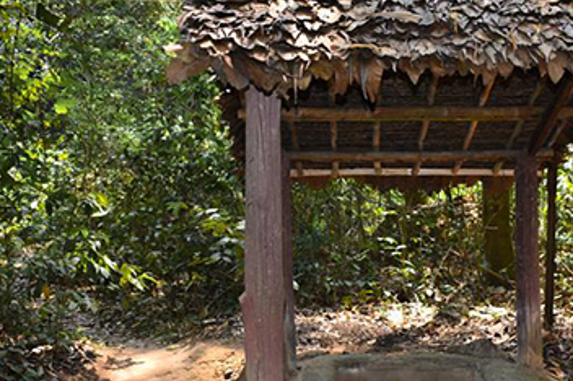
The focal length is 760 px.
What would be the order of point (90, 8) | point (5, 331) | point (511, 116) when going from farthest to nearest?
point (90, 8), point (5, 331), point (511, 116)

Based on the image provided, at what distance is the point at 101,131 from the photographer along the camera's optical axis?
42.4ft

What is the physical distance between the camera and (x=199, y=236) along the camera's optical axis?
397 inches

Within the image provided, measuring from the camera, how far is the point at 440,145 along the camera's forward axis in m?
6.33

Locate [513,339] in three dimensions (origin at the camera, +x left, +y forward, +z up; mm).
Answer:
(-2394, 7712, -1574)

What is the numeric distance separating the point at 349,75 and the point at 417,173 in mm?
2920

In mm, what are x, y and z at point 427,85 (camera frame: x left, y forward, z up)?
(-1000, 5328, 746)

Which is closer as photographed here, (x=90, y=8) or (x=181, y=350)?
(x=181, y=350)

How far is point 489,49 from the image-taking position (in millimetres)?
3854

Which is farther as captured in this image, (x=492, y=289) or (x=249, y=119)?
(x=492, y=289)

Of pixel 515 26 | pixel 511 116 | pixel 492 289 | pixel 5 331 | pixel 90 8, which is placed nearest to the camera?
pixel 515 26

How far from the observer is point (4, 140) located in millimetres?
7521

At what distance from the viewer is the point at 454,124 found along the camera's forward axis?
19.4 ft

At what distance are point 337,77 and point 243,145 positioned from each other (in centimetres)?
223

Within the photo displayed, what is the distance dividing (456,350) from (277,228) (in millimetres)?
3464

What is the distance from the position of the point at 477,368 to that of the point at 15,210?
5037 mm

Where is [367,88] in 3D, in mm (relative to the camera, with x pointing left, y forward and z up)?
(-421, 3929, 527)

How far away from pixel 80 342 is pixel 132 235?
281cm

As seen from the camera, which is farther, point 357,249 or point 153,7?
point 153,7

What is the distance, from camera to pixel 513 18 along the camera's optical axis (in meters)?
3.92

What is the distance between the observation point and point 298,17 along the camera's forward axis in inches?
159

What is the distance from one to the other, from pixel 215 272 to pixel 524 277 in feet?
16.0

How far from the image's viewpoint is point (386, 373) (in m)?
6.22
